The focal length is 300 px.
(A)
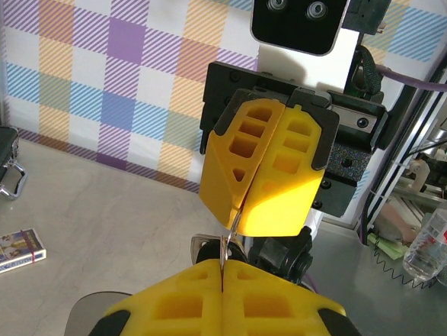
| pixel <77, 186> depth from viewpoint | 0.647 m. |
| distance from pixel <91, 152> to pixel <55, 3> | 0.375 m. |
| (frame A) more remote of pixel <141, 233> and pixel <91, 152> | Pixel <91, 152>. |
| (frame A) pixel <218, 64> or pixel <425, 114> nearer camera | Pixel <218, 64>. |
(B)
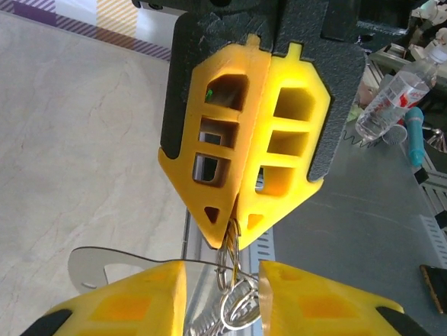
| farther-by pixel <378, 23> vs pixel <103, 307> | 0.031 m. |
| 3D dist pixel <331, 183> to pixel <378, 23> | 0.515 m. |
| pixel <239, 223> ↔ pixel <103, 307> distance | 0.044 m. |
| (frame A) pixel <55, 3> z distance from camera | 0.687 m. |
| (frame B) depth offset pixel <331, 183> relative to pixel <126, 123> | 0.076 m. |
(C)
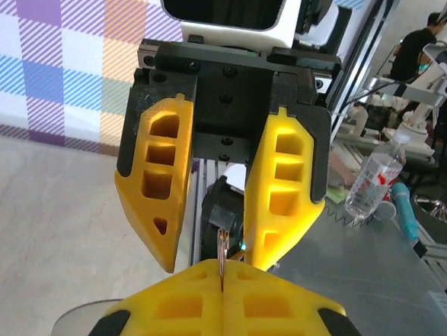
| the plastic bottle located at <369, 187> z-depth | 0.695 m. |
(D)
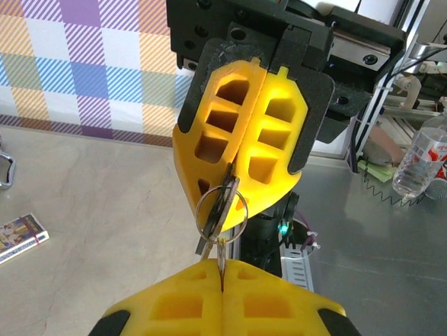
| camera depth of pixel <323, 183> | 0.710 m. |
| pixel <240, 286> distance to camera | 0.074 m. |
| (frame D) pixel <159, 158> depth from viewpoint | 0.717 m. |
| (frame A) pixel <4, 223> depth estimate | 0.502 m. |
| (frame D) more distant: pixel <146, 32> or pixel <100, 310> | Pixel <146, 32>. |
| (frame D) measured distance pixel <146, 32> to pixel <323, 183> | 0.538 m. |
